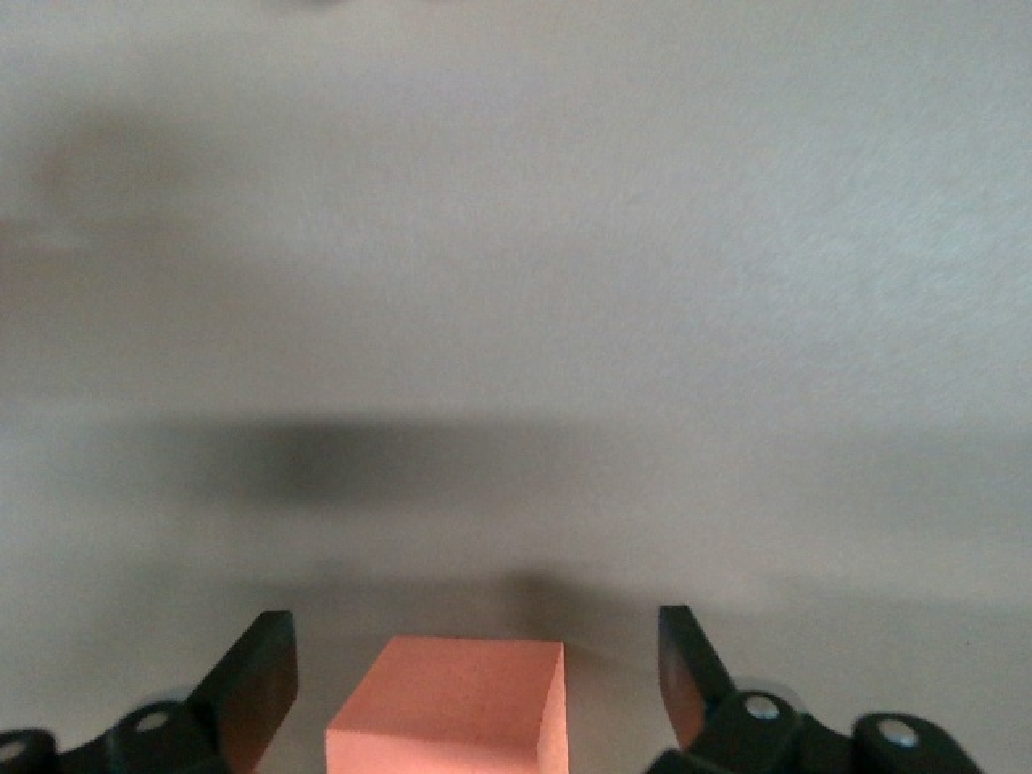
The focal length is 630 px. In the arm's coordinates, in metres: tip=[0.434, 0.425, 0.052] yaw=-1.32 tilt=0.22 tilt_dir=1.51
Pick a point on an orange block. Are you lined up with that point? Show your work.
Orange block: at (442, 705)
Where the gripper would land: (519, 552)
Error right in the image: about -0.013 m
Error up in the image: about -0.030 m
Image right, in the arm's axes = (cos(yaw), sin(yaw)) = (cos(-1.32), sin(-1.32)) = (0.248, -0.969)
Image up, in the arm's axes = (-sin(yaw), cos(yaw)) = (0.969, 0.248)
Move = error right * image right + error up * image up = -0.013 * (0.248, -0.969) + (-0.030) * (0.969, 0.248) = (-0.032, 0.005) m
Goal = tip + move = (0.434, 0.425) + (-0.032, 0.005) = (0.402, 0.430) m
Distance to move = sqrt((-0.032)^2 + 0.005^2) = 0.032 m
Lined up (within 0.02 m)? 0.032 >= 0.02, so no
